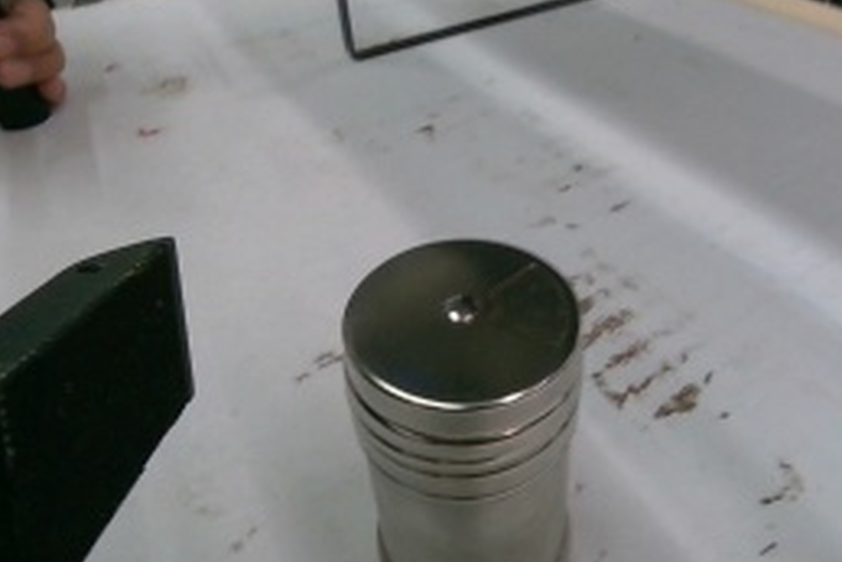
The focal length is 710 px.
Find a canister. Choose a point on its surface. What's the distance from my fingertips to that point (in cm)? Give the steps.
Where the fingertips would meet: pixel (520, 260), depth ≈ 11.2 cm
Canister: pixel (463, 423), depth ≈ 10.4 cm
Ahead = object depth − fingertip depth = 10.4 − 11.2 = -0.8 cm
Right of the fingertips ≈ -0.9 cm
Down from the fingertips ≈ 2.4 cm
Straight-line distance = √(ahead² + right² + down²) = √((-0.8)² + (-0.9)² + 2.4²) = 2.7 cm
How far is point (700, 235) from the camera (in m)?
0.260
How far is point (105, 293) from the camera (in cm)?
7.5
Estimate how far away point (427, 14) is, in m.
0.463
